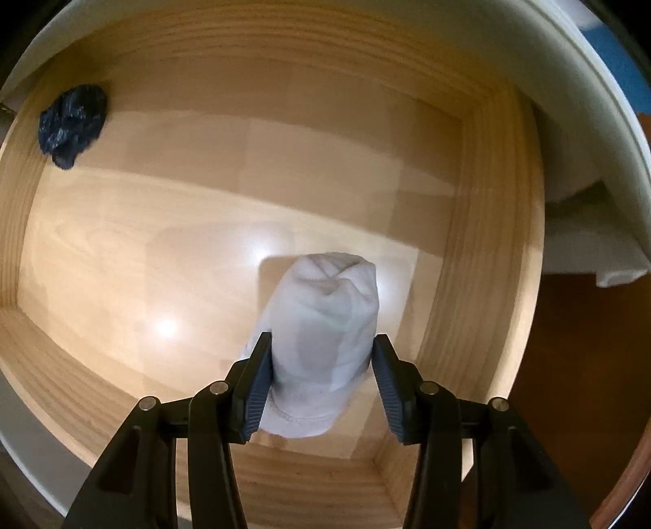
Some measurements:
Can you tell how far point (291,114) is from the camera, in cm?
12.2 cm
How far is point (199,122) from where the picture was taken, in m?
0.115 m
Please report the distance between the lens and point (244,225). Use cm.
12.1 cm
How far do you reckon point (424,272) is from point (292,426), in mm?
108 mm
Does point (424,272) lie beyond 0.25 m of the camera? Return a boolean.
false
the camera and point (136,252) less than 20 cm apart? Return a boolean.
true
